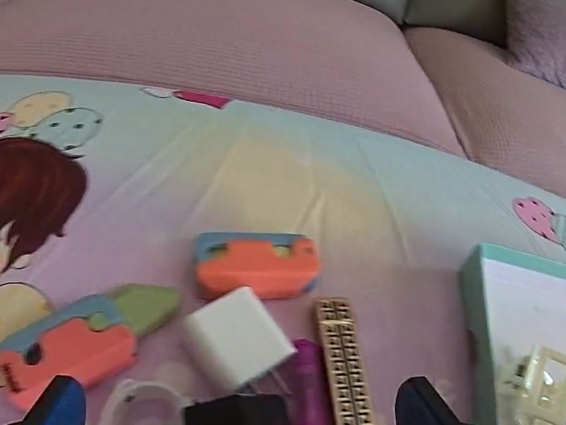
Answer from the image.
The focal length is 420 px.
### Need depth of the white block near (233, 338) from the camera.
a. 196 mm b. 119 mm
a

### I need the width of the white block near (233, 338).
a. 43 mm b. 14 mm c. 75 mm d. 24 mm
a

